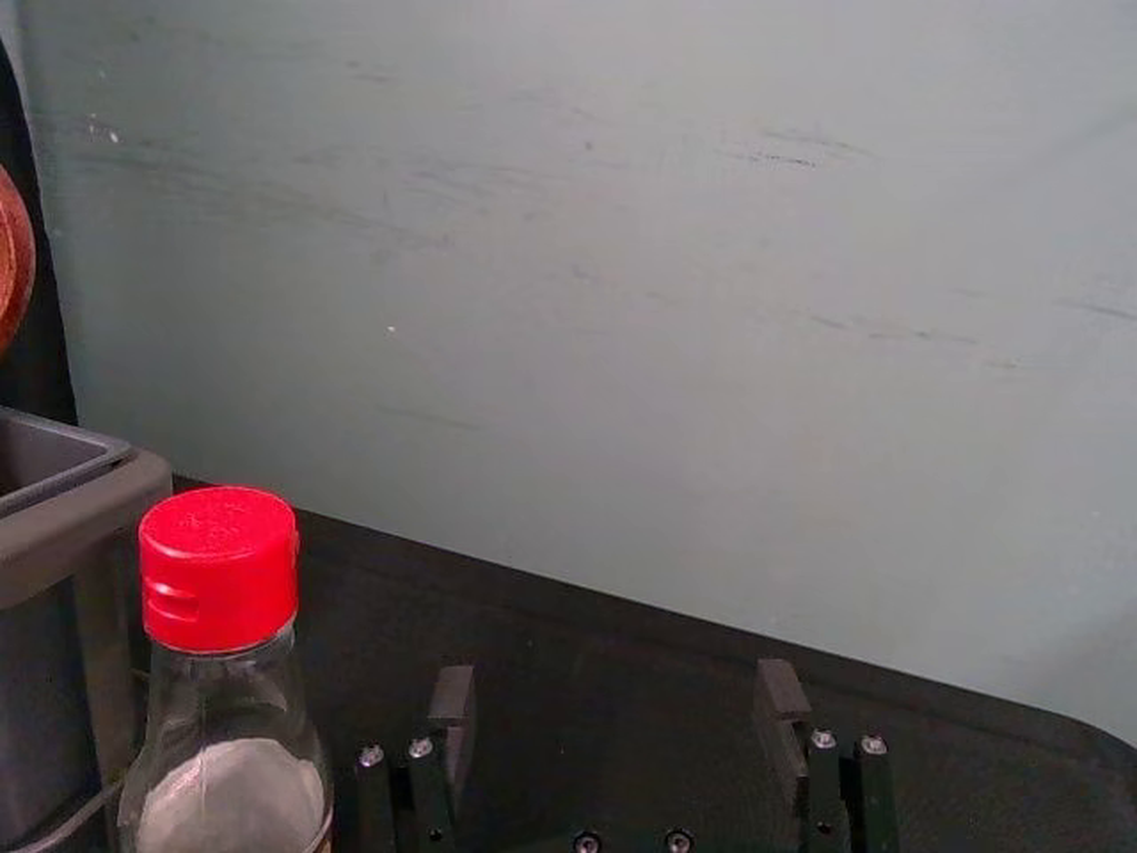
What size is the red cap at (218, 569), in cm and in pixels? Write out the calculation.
Real size ≈ 3.4 cm
Edge pixels: (218, 487), (218, 651)
Size in pixels = 651 - 487 = 164 px
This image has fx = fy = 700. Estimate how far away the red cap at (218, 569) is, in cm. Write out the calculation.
Distance from the camera = focal length × real size / size in pixels = 700 × 3.4 / 164 = 14.5 cm
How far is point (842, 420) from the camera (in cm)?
64.4
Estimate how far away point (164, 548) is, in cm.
12.9
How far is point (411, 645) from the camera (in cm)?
36.1
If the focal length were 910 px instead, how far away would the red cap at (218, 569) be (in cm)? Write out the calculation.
Distance from the camera = focal length × real size / size in pixels = 910 × 3.4 / 164 = 18.9 cm
